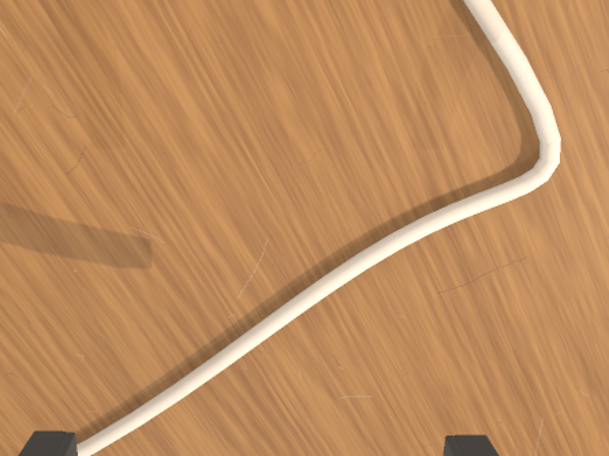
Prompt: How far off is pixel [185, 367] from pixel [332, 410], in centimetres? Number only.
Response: 6.2

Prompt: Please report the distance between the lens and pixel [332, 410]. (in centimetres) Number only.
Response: 23.2

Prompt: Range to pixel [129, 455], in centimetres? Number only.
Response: 23.4

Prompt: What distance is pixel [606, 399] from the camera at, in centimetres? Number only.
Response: 23.9

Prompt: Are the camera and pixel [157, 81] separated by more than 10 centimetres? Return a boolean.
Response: true

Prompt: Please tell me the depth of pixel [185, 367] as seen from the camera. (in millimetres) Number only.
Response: 220

